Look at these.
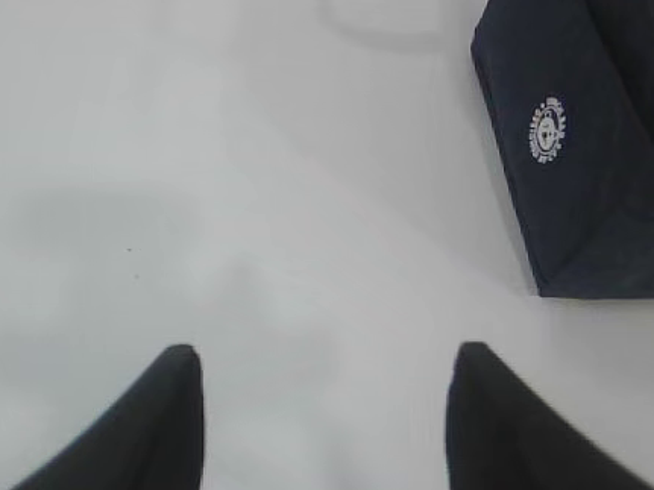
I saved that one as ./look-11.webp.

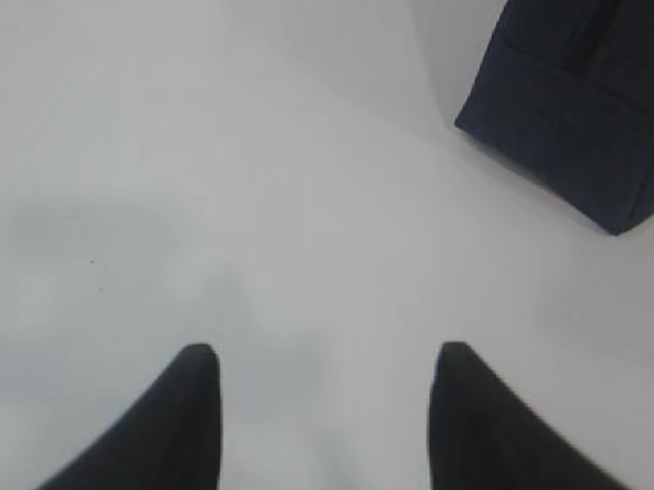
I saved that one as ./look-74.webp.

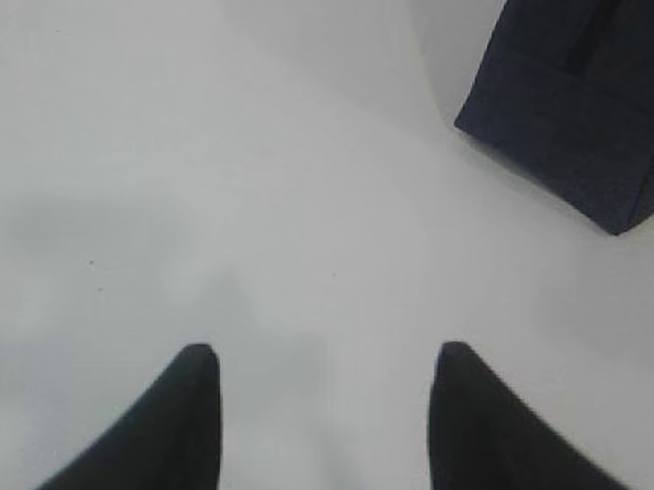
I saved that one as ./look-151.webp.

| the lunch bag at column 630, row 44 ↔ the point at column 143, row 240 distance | 27.9cm |
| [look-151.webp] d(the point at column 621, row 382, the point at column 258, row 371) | 18.3cm |
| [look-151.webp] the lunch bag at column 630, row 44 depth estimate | 36.6cm |
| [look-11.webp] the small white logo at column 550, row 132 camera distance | 40.3cm |
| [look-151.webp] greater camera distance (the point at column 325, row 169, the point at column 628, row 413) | The point at column 325, row 169 |
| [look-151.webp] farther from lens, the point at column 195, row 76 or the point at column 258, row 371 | The point at column 195, row 76 |
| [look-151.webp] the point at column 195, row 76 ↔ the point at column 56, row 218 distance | 13.9cm |
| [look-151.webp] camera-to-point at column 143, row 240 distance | 42.9cm |
